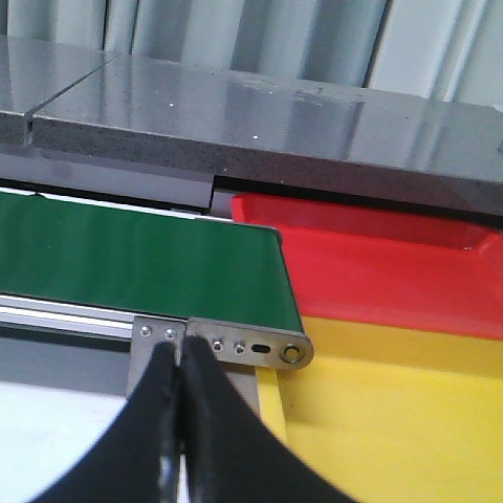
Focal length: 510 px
The axial distance from the jaws to the yellow tray at (400, 414) is 0.202 m.
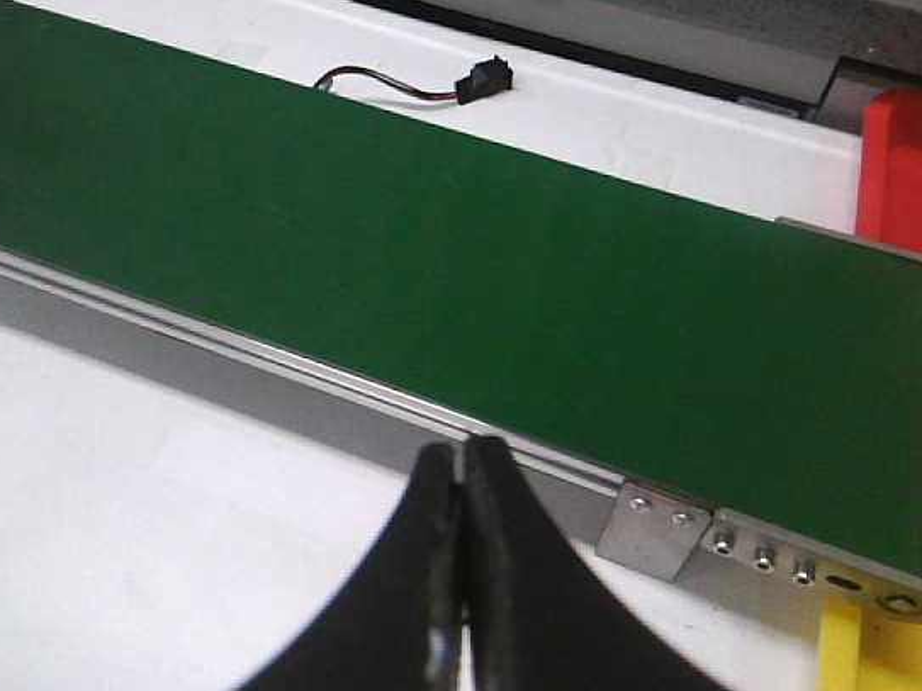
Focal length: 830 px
The axial distance from the jaws to the yellow tray at (878, 661) is 0.163 m.
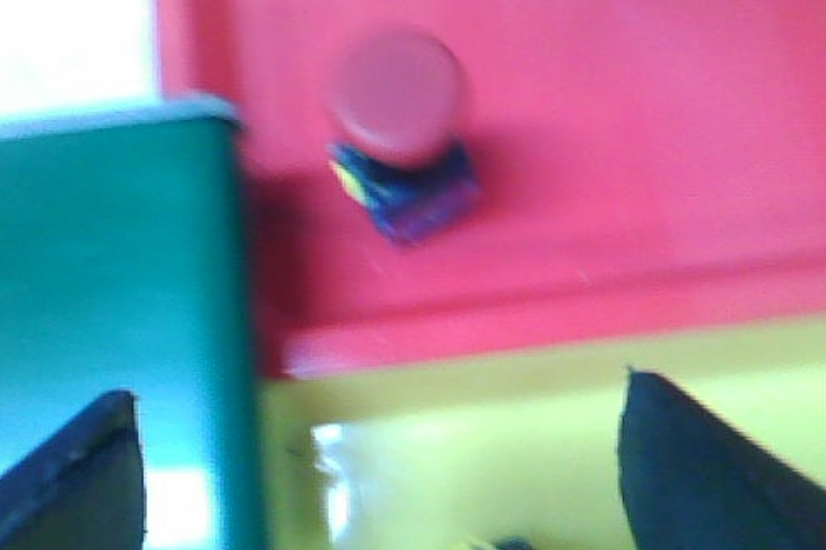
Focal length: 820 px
The axial distance from the jaws to the red tray at (676, 19) is 0.211 m.
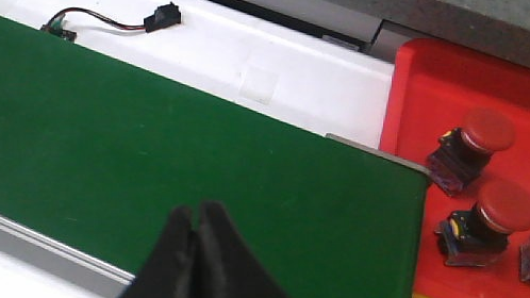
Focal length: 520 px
The axial distance from the jaws to the green conveyor belt at (64, 138) is 0.236 m.
